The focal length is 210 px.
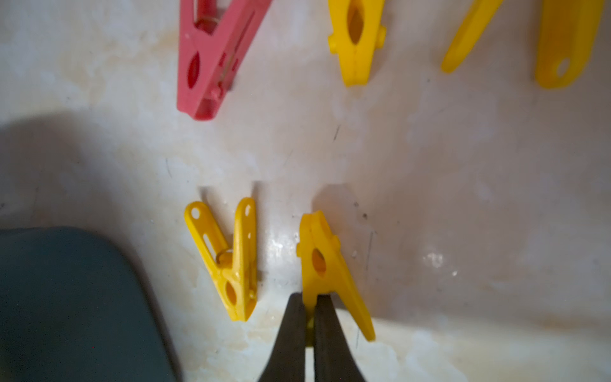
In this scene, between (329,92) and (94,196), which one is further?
(94,196)

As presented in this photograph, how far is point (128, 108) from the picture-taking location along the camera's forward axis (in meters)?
0.102

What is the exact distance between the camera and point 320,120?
8.1 cm

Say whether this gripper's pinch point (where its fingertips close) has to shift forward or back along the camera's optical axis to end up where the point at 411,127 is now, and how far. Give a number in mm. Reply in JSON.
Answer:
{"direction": "back", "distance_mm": 21}

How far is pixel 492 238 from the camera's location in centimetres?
7.7

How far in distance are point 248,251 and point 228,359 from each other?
8.2 cm

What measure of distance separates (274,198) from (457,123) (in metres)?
0.073

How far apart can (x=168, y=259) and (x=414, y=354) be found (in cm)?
13.3

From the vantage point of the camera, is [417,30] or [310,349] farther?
[310,349]

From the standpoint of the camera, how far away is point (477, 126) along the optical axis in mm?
69

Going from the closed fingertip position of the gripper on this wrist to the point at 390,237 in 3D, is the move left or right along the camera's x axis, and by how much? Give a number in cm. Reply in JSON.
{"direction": "right", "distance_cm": 3.3}

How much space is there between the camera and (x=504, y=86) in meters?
0.065

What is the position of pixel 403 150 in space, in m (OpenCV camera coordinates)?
(0.035, -0.013, 0.077)

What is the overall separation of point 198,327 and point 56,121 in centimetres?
13.2

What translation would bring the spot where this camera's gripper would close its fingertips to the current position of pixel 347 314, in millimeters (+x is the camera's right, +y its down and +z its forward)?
(19, 4, 4)

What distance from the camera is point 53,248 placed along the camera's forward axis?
0.320 ft

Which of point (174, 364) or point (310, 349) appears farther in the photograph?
point (174, 364)

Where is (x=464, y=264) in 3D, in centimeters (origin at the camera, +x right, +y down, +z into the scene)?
(6.0, 2.7, 8.1)

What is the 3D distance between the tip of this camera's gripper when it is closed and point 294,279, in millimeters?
14

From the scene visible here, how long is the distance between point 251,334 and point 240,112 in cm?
10.9

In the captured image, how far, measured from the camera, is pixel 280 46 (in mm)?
78

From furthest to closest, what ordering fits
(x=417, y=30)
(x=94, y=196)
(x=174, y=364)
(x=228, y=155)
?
(x=174, y=364) > (x=94, y=196) > (x=228, y=155) > (x=417, y=30)

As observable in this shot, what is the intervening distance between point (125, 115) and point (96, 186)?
4.7 cm

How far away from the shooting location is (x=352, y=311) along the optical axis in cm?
8.3

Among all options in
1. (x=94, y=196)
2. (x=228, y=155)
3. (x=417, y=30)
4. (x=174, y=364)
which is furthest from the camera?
(x=174, y=364)

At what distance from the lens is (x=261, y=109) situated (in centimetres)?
8.6

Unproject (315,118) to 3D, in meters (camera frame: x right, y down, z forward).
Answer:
(0.004, -0.025, 0.081)
